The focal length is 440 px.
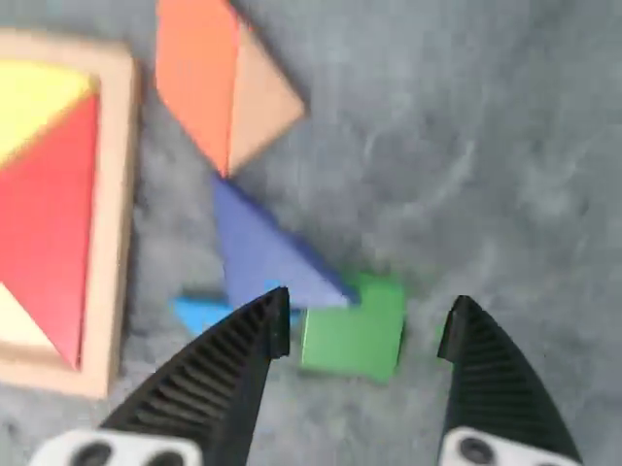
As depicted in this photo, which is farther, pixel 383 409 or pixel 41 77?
pixel 383 409

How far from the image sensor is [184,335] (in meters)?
0.171

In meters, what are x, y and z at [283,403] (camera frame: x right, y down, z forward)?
(-0.009, 0.069, 0.173)

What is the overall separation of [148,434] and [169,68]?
0.375 feet

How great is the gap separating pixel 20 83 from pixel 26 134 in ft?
0.055

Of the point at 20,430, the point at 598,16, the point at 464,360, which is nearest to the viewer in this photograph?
the point at 464,360

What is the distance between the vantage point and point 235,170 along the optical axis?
0.521 ft

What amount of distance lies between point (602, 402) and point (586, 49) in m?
0.129

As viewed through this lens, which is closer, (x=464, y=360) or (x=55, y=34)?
(x=464, y=360)

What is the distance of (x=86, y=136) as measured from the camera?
5.92 inches

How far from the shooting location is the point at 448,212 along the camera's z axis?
0.159m

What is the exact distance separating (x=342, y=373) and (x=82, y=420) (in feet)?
0.347

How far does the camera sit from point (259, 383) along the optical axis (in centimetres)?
10.8

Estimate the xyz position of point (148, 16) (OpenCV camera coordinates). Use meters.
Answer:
(-0.054, -0.072, 0.152)

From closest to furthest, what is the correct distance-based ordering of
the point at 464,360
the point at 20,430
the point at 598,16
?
the point at 464,360, the point at 598,16, the point at 20,430

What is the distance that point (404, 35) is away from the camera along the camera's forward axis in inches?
5.93

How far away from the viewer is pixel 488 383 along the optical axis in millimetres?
89

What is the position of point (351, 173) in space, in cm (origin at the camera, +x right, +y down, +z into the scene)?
(1.6, -2.0, 15.9)

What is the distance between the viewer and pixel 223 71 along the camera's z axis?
0.479 ft

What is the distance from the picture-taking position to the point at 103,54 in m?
0.145

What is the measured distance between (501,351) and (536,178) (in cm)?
8.3

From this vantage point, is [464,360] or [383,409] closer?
[464,360]

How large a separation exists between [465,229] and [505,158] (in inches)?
1.11
